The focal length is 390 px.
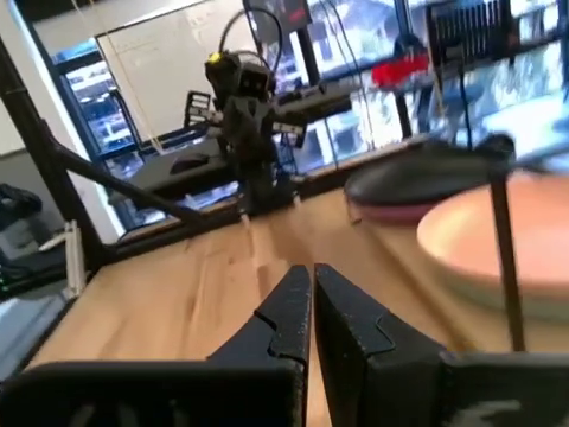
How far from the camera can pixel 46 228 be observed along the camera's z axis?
2.280 meters

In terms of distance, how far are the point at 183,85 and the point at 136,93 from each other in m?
0.390

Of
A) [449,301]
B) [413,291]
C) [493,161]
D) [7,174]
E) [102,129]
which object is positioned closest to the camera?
[449,301]

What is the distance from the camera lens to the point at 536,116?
344.1cm

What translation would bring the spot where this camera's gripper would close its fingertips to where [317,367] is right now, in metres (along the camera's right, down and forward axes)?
(0.021, 0.117, 0.230)

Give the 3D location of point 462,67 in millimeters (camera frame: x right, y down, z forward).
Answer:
(1019, -838, 2214)

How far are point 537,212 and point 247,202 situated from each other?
511 mm

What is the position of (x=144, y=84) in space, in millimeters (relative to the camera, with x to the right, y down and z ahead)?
(-1174, -1075, 3178)

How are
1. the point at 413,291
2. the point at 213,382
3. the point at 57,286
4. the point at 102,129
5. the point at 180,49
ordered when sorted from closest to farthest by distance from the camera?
the point at 213,382, the point at 413,291, the point at 57,286, the point at 180,49, the point at 102,129

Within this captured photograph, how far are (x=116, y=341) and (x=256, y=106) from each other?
37.4 centimetres

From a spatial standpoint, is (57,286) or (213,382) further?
(57,286)

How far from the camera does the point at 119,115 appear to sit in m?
3.452

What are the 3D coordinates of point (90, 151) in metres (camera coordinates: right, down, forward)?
(-1.802, -0.579, 3.520)

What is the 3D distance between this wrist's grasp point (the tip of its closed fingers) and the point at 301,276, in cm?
1.6

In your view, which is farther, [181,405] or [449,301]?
[449,301]

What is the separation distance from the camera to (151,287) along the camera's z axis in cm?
59.8

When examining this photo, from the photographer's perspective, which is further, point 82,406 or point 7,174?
point 7,174

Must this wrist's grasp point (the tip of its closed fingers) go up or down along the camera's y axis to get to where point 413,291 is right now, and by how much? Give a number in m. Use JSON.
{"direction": "down", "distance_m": 0.062}

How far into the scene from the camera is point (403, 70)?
2580 millimetres

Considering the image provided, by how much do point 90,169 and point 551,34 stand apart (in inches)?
109.95

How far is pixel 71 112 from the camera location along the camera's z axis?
339.0 centimetres

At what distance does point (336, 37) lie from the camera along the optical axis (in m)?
3.409

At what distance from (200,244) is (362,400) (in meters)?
0.670

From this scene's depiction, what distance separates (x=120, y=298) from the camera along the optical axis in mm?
597

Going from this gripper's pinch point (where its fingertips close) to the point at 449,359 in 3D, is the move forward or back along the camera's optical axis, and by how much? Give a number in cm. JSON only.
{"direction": "back", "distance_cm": 7.0}

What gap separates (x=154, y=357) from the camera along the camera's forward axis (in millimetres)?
424

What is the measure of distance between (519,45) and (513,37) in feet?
0.213
